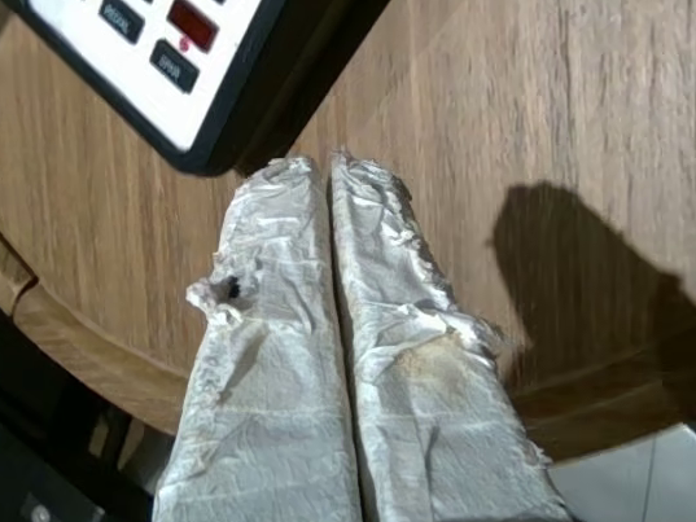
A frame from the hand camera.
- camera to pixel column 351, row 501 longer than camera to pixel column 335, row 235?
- no
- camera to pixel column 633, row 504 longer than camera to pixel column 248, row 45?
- yes
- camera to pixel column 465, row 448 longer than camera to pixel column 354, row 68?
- no
